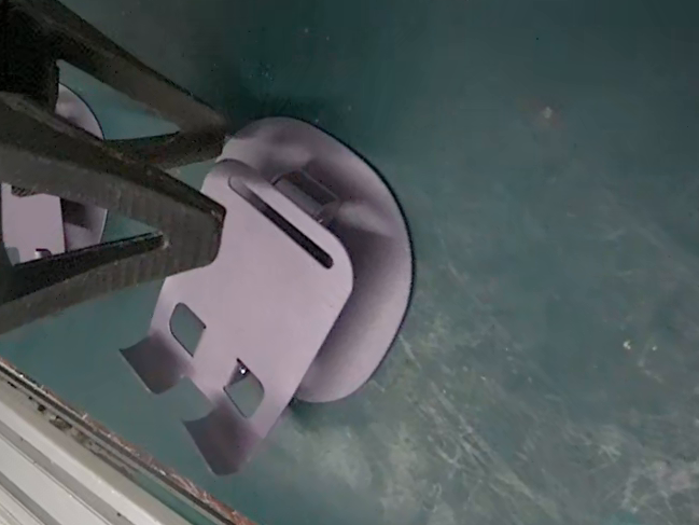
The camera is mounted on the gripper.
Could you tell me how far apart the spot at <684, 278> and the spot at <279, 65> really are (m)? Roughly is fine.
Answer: approximately 0.12 m
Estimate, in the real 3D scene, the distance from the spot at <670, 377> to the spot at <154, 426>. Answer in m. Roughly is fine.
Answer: approximately 0.19 m
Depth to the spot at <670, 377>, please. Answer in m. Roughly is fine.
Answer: approximately 0.20 m
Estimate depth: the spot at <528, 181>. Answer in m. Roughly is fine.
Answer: approximately 0.21 m
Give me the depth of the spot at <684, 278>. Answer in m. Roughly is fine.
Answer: approximately 0.19 m
